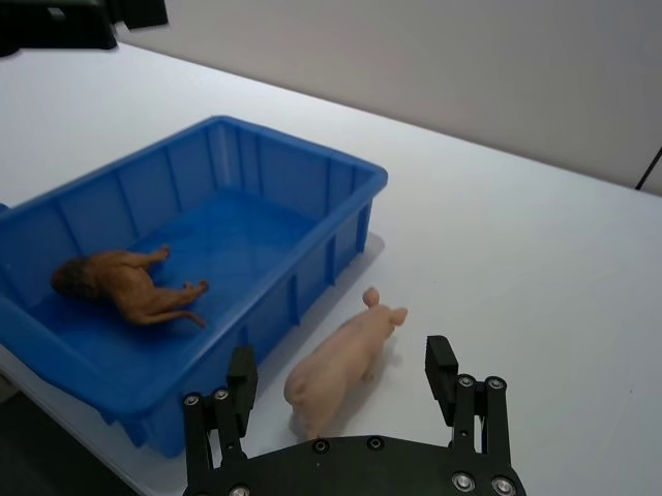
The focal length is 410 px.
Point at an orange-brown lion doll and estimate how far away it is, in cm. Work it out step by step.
Position in the image: (129, 284)
Edges: (52, 286), (207, 286)
Size in pixels = 207 - 52 = 155 px
True size ≈ 10.2 cm
Distance from the camera = focal length × true size / size in pixels = 410 × 10.2 / 155 = 27.0 cm
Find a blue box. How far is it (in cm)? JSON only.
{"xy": [301, 145], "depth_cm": 34.3}
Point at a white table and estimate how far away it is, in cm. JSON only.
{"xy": [538, 269], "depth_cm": 35.1}
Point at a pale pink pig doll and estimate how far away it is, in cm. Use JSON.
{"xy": [336, 362], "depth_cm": 21.3}
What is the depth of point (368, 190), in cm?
29.7
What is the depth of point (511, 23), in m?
0.446
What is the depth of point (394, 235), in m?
0.374
